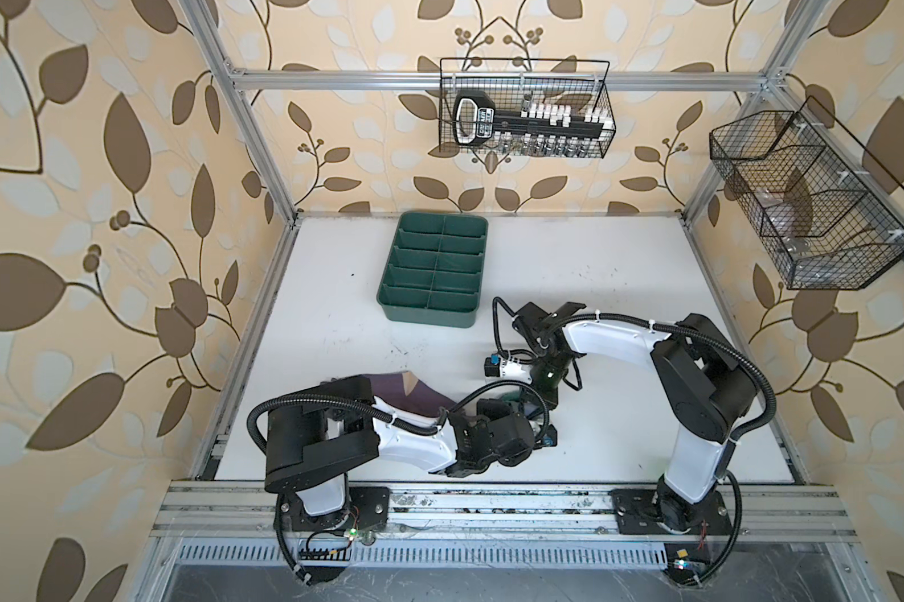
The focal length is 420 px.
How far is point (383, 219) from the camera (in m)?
1.226
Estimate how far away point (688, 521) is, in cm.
65.7
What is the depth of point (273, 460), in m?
0.443
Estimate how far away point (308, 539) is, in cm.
71.9
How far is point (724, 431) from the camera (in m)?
0.475
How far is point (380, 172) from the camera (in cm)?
114.3
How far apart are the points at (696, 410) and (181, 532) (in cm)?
85.3
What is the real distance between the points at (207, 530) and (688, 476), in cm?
80.0
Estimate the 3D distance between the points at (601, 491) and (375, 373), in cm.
50.4
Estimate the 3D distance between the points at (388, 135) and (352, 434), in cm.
77.4
